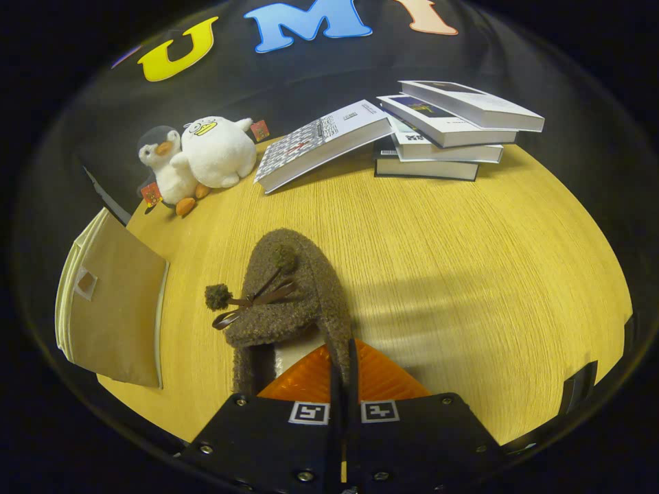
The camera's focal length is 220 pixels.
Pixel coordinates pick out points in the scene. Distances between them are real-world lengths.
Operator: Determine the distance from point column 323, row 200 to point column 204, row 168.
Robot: 26.7cm
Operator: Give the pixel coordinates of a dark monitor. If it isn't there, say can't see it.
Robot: can't see it
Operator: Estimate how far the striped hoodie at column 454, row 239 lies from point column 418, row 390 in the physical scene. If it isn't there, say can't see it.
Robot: can't see it
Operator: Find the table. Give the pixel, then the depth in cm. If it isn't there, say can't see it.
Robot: column 448, row 275, 21.7cm
